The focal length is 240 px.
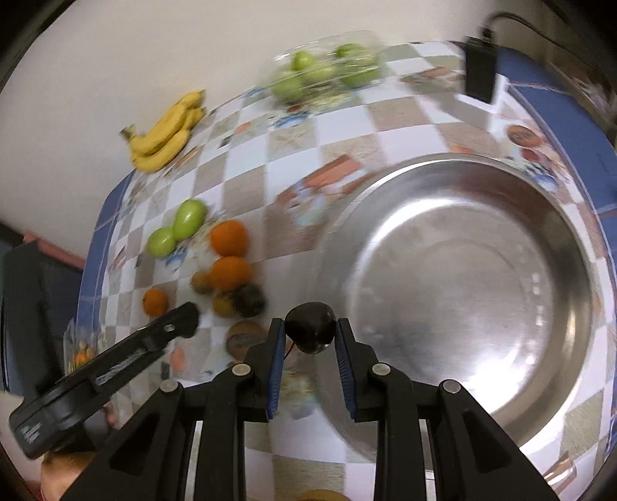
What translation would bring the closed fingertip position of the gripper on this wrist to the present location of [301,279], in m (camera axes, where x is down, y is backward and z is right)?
(-0.024, -0.069, -0.006)

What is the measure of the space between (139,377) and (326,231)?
0.322 metres

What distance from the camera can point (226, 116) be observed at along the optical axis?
1.170ft

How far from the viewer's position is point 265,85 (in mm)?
264

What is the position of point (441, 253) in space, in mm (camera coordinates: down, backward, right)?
(-9, -159, 102)

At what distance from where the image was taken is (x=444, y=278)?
6.02 inches

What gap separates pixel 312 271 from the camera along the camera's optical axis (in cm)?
16.1

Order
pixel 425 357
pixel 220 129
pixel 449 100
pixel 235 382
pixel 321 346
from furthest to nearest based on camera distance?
pixel 220 129
pixel 449 100
pixel 425 357
pixel 321 346
pixel 235 382

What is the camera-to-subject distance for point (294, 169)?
0.239 metres

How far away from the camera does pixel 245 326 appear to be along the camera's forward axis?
206 millimetres

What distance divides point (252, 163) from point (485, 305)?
28.4 cm

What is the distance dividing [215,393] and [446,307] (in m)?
0.154

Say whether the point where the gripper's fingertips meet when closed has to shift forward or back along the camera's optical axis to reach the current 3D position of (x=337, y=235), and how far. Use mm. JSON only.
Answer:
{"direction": "forward", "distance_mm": 37}

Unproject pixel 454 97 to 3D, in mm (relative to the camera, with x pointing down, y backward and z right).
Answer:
(-204, -191, 179)

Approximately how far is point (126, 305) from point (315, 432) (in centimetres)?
35.2

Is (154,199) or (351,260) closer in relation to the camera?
(351,260)

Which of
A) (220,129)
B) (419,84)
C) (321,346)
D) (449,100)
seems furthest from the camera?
(220,129)

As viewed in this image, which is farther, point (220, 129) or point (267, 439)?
point (220, 129)

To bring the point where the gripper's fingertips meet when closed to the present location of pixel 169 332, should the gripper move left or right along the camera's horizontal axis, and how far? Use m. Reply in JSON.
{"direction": "left", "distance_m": 0.091}

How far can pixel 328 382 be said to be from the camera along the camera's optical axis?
0.454 ft

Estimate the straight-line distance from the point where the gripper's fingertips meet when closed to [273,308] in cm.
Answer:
7.8

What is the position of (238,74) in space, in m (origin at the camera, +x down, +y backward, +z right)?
(-0.367, -0.330, -0.132)

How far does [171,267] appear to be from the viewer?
10.91 inches

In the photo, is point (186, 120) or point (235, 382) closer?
point (235, 382)

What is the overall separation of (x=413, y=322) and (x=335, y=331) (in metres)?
0.072

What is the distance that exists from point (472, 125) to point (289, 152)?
0.699 feet

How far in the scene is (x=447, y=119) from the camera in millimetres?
188
